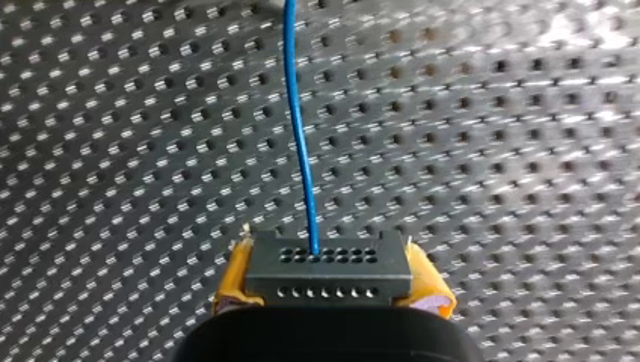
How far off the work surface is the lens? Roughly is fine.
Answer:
28cm
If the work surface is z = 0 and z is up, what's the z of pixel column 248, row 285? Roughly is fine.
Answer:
18cm
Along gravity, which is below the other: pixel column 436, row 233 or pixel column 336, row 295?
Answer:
pixel column 436, row 233
